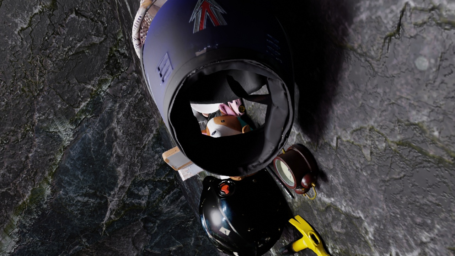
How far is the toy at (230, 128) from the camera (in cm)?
84.7
